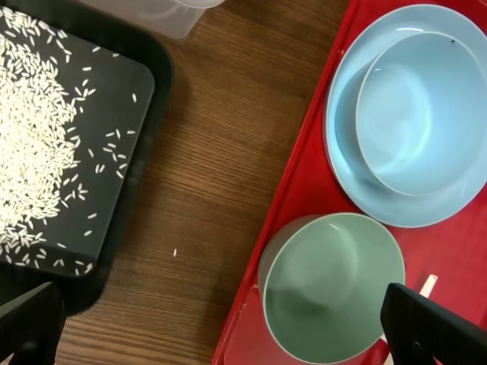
the green bowl at x=332, y=259 offset from fingertips along pointing direction: 16.2cm
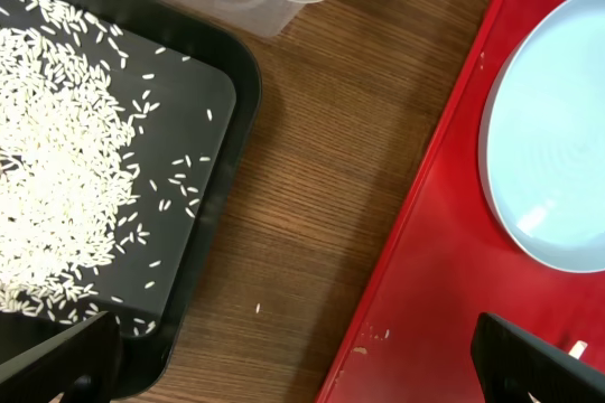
the bowl at x=569, y=136 offset from fingertips along pointing direction: 17.0cm
